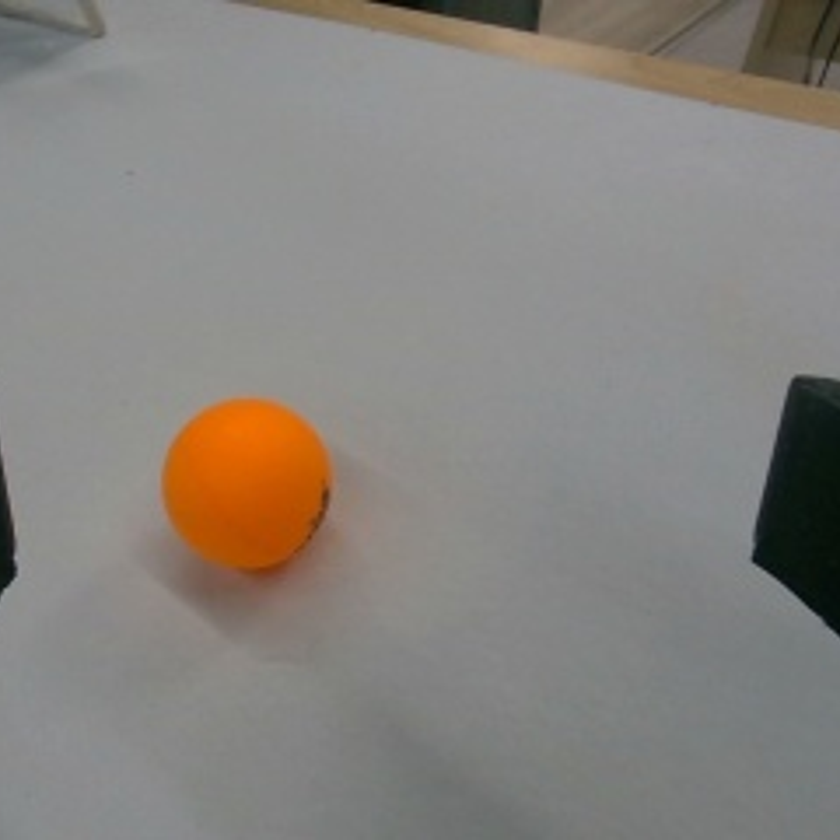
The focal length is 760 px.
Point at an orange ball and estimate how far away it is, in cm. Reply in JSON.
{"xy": [250, 474], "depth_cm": 16.8}
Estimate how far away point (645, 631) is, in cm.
17.0
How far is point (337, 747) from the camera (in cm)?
15.6
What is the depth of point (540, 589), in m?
0.179
